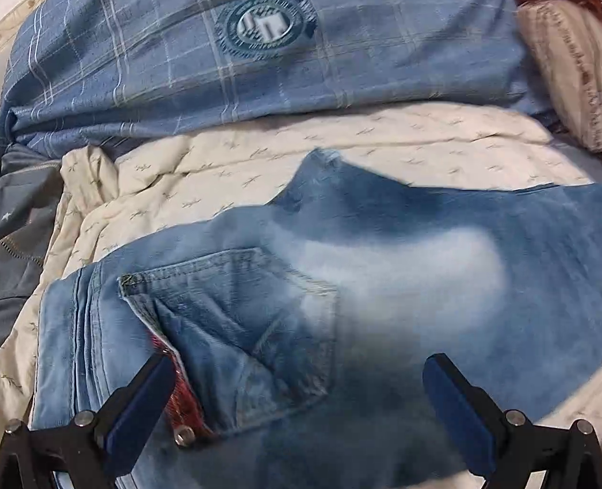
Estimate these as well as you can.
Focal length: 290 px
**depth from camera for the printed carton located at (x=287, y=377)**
I can't tell, because I don't see any printed carton.

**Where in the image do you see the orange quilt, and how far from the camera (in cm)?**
This photo doesn't show any orange quilt.

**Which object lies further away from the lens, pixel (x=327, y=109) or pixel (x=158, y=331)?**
Pixel (x=327, y=109)

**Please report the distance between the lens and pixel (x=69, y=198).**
32.0 centimeters

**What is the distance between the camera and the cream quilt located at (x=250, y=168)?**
34.1 centimeters

